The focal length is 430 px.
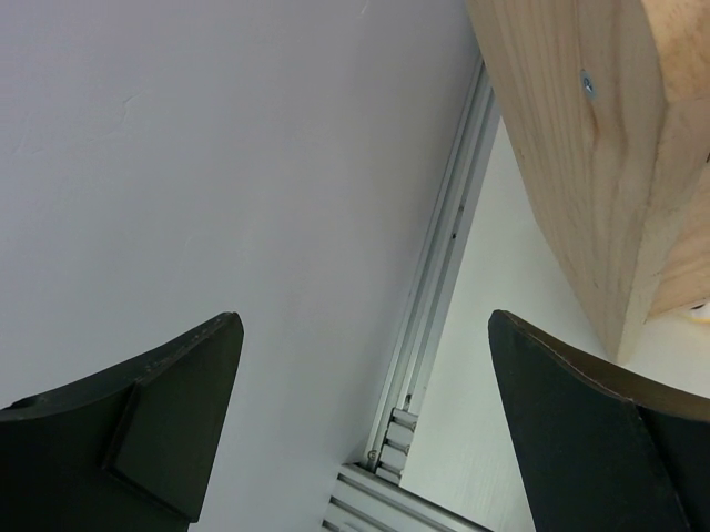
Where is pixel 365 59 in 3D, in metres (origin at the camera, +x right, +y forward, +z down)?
(0.005, 0.470, -0.226)

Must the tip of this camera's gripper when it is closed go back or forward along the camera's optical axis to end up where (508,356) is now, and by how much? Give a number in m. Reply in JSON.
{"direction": "back", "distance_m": 0.020}

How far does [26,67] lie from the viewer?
0.231 meters

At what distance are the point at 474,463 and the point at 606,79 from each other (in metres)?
0.477

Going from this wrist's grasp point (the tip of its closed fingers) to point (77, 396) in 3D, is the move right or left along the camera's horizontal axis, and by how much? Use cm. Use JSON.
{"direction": "left", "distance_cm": 5.2}

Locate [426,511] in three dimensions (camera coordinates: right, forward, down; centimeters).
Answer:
(7.7, 50.3, 28.7)

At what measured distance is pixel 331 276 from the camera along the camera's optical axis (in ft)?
1.599

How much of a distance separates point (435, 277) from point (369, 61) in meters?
0.299

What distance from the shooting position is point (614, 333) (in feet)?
1.096

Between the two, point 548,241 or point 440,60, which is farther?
point 440,60

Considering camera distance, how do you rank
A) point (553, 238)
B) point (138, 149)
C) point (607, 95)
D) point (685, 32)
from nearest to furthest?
point (685, 32) < point (607, 95) < point (138, 149) < point (553, 238)

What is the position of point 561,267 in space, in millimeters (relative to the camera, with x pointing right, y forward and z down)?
(232, 498, 1)

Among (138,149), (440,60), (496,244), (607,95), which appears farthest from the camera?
(440,60)

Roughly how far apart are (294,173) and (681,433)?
1.270ft

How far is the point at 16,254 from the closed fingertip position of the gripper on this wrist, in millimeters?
217

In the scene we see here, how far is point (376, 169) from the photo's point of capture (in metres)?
0.526

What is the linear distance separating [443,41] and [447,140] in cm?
13.7

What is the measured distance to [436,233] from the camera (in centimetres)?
64.5

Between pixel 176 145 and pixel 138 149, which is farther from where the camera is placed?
pixel 176 145

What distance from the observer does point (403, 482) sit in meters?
0.527

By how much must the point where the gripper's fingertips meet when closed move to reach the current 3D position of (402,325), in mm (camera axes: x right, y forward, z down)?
(59, 478, 65)

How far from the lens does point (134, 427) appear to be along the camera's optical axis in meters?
0.082

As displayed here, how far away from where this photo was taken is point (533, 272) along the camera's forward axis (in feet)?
1.754

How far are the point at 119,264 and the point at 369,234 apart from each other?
1.005 ft

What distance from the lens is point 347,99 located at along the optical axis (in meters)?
0.459

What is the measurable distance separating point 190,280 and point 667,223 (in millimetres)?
305

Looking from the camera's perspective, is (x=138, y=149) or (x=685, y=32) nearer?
(x=685, y=32)
